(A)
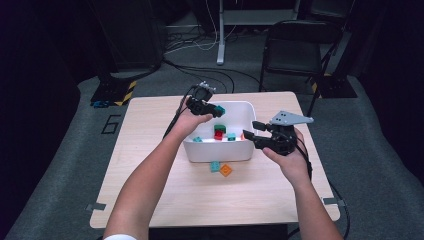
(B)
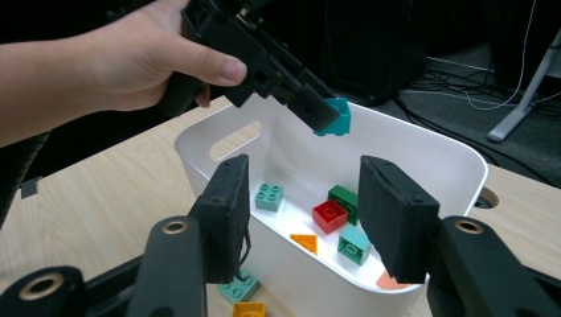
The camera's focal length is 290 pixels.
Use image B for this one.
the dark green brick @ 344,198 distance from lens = 14.3 inches.
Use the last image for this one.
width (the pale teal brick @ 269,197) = 1.3 inches.
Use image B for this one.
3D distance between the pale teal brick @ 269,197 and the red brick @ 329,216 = 3.3 inches.
